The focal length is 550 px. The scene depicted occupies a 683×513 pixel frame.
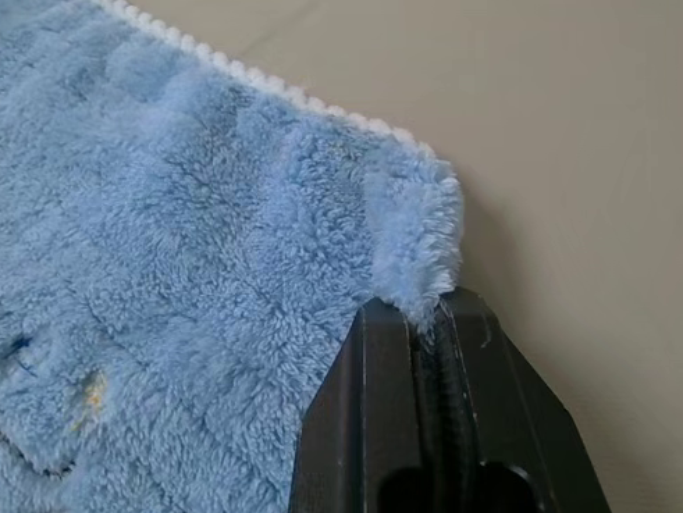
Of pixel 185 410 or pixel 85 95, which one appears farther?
pixel 85 95

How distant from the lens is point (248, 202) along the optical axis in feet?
0.372

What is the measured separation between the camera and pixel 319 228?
104mm

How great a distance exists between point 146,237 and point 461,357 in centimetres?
7.3

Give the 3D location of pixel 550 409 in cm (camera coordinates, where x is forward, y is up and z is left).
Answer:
(6.5, -1.9, -2.5)

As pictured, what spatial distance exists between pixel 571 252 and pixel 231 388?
0.069 m

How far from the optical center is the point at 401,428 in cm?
6.3

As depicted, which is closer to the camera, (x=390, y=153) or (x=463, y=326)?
(x=463, y=326)

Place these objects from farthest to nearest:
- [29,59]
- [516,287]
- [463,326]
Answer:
[29,59], [516,287], [463,326]

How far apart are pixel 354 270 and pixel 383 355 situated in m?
0.029

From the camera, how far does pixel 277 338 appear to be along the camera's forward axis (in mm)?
96

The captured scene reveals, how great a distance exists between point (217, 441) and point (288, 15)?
11.3 centimetres

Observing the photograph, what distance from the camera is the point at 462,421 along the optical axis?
0.214 feet

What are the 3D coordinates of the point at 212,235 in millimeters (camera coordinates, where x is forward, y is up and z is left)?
(111, 4, 26)

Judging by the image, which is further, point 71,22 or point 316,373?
point 71,22

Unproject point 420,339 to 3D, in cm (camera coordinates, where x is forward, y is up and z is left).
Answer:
(8.0, -1.2, -1.2)

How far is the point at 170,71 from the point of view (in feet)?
0.434

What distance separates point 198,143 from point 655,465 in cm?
10.7

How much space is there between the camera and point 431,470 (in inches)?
2.60

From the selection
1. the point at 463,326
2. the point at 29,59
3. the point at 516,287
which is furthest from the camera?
the point at 29,59

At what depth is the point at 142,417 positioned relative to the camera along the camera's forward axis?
0.309 feet

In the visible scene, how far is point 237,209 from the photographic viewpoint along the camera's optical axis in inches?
4.44
